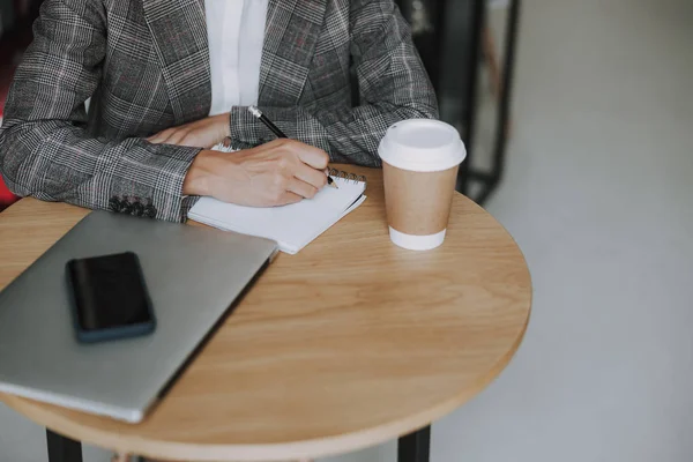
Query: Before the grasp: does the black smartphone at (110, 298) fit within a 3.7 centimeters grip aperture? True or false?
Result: False.
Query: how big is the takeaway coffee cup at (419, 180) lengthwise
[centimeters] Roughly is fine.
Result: ~14 centimeters.
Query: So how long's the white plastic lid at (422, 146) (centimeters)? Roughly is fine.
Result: ~9 centimeters.
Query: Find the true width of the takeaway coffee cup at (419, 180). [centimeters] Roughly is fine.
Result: ~7 centimeters.
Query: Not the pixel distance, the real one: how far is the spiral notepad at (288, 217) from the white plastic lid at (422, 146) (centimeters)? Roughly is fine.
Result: ~18 centimeters.
